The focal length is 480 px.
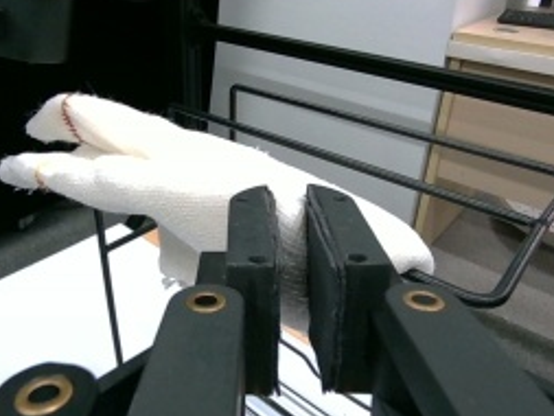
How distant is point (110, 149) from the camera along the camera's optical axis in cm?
17.2

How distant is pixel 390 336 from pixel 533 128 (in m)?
1.352

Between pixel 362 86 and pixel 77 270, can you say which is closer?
pixel 77 270

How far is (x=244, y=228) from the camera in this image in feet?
0.297

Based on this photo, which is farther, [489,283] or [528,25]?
[489,283]

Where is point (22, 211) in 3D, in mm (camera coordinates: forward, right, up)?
(1579, -873, -12)

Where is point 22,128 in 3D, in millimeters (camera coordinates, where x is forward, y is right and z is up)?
(1448, -805, 253)

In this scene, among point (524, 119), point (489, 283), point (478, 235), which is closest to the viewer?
point (524, 119)

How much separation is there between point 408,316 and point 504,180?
141.0 cm

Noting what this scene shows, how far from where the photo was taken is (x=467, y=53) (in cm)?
122.0

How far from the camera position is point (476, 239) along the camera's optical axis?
5.709ft

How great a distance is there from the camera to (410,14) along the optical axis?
1268 millimetres

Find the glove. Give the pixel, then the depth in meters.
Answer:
[189,180], 0.143 meters

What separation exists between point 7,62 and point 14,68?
0.033 metres

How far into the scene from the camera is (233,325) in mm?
64

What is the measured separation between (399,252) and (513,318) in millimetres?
1468

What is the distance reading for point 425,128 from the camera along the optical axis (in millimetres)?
1376

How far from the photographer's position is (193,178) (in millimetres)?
142
